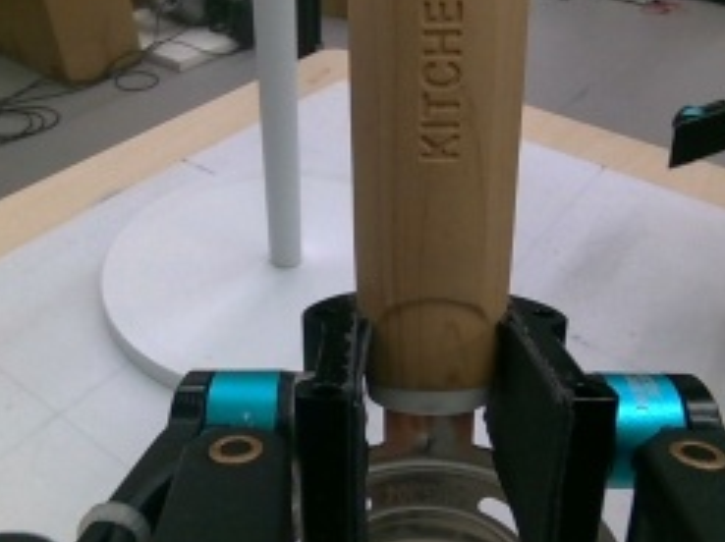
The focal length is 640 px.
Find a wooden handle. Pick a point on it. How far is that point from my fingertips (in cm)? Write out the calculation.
Where the fingertips would meet: at (420, 360), depth: about 11.4 cm
Wooden handle: at (437, 16), depth: about 7.9 cm
Ahead = object depth - fingertip depth = 7.9 - 11.4 = -3.5 cm
Right of the fingertips: about -0.1 cm
Down from the fingertips: about -4.5 cm
Total distance = sqrt(ahead^2 + right^2 + down^2) = sqrt((-3.5)^2 + (-0.1)^2 + (-4.5)^2) = 5.7 cm
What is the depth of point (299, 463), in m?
0.075
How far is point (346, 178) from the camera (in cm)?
46.5
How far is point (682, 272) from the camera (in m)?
0.403
